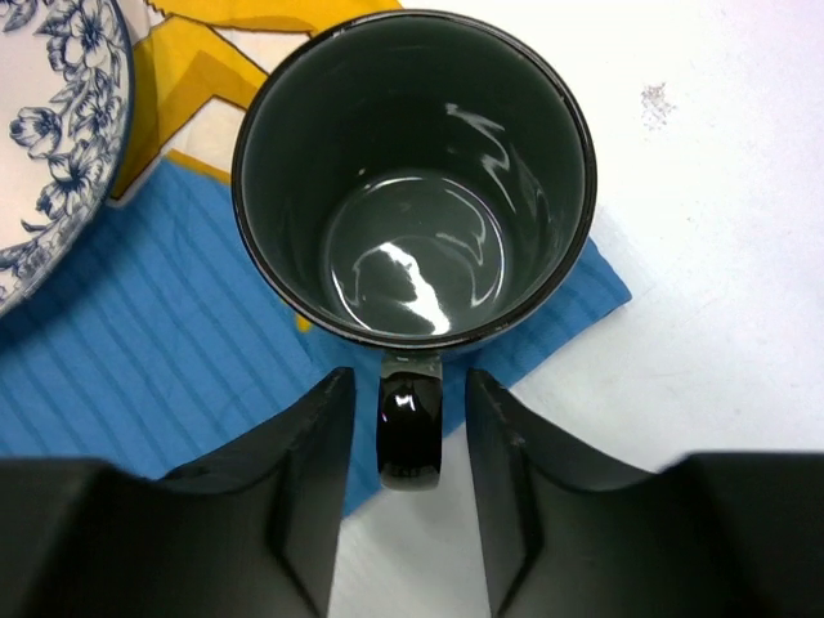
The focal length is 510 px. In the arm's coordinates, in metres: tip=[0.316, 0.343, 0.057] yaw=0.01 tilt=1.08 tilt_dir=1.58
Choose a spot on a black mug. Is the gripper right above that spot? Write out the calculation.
Black mug: at (413, 168)
Where the gripper would land: (407, 377)
Error right in the picture ~ 0.003 m
Error up in the picture ~ 0.081 m
Picture right, in the arm's axes = (cos(yaw), sin(yaw)) = (cos(0.01), sin(0.01)) = (1.000, 0.010)
Picture up, in the arm's axes = (-sin(yaw), cos(yaw)) = (-0.010, 1.000)
Move = error right * picture right + error up * picture up = 0.003 * (1.000, 0.010) + 0.081 * (-0.010, 1.000) = (0.002, 0.081) m
New position = tip + move = (0.316, 0.343) + (0.002, 0.081) = (0.318, 0.424) m
Length of the move = sqrt(0.002**2 + 0.081**2) = 0.081 m
Lined up (within 0.02 m)? 0.081 >= 0.02, so no
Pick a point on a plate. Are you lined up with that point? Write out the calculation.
Plate: at (67, 71)
Where the gripper would land: (407, 377)
Error right in the picture ~ -0.146 m
Error up in the picture ~ 0.134 m
Picture right, in the arm's axes = (cos(yaw), sin(yaw)) = (cos(0.01), sin(0.01)) = (1.000, 0.010)
Picture up, in the arm's axes = (-sin(yaw), cos(yaw)) = (-0.010, 1.000)
Move = error right * picture right + error up * picture up = -0.146 * (1.000, 0.010) + 0.134 * (-0.010, 1.000) = (-0.147, 0.133) m
New position = tip + move = (0.316, 0.343) + (-0.147, 0.133) = (0.169, 0.476) m
Length of the move = sqrt((-0.147)**2 + 0.133**2) = 0.198 m
Lined up (within 0.02 m)? 0.198 >= 0.02, so no
